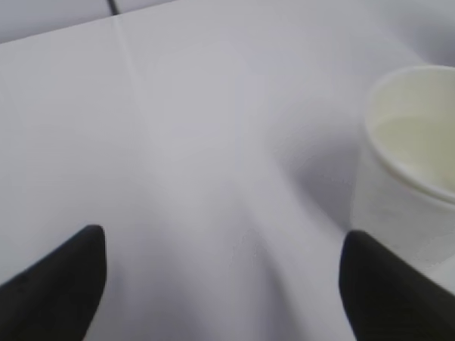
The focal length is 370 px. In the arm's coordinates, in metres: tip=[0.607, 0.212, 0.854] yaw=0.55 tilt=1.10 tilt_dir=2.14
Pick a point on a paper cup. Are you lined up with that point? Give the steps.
Paper cup: at (407, 200)
Spot straight below the gripper: (230, 321)
Error right in the picture ≈ 0.069 m
Error up in the picture ≈ 0.025 m
Picture right, in the arm's axes = (cos(yaw), sin(yaw)) = (cos(0.55), sin(0.55)) = (0.853, 0.523)
Picture up, in the arm's axes = (-sin(yaw), cos(yaw)) = (-0.523, 0.853)
Move = error right × picture right + error up × picture up = 0.069 × (0.853, 0.523) + 0.025 × (-0.523, 0.853) = (0.046, 0.057) m
Goal = tip + move = (0.607, 0.212) + (0.046, 0.057) = (0.653, 0.269) m
Distance to move = √(0.046² + 0.057²) = 0.073 m
Lined up (within 0.02 m)? 0.073 ≥ 0.02, so no
